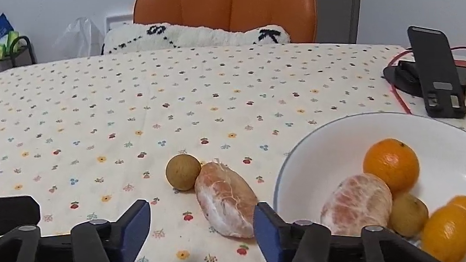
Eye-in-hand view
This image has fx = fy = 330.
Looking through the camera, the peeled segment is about 7.7 inches away.
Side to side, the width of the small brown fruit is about 0.9 inches.
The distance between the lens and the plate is 8.1 inches.
